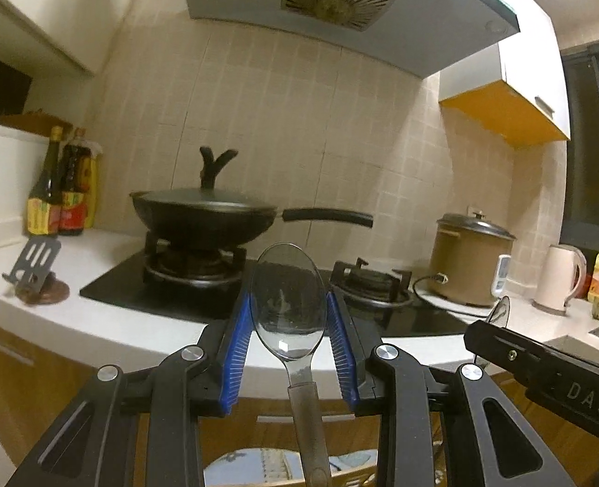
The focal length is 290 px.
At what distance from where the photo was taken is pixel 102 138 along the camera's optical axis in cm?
69.9

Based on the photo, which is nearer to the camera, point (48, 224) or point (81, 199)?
point (48, 224)

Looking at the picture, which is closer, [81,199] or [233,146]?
[81,199]

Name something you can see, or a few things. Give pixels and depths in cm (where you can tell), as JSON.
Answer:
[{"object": "lidded wok", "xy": [203, 219], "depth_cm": 45.8}, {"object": "patterned mat", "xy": [245, 465], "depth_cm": 26.0}, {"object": "kettle", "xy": [563, 277]}, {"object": "steel spoon", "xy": [290, 298], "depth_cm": 13.2}]

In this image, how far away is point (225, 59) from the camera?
2.441ft

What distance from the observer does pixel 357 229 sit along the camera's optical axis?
93.8 centimetres

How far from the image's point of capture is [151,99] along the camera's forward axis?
717 millimetres

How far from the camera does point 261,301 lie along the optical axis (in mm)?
130

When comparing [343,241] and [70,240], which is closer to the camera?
[70,240]

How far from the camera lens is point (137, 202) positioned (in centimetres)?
46.1

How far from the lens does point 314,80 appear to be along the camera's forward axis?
81.6cm

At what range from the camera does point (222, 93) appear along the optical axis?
76.5 centimetres

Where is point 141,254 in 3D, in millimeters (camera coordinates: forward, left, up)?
(589, 365, -28)

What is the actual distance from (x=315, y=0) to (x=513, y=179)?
1154mm

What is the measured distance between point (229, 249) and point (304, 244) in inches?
14.26

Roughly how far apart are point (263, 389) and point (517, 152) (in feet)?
4.738

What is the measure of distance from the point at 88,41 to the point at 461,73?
4.124ft

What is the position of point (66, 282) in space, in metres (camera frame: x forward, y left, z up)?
(0.345, 0.374, -0.068)
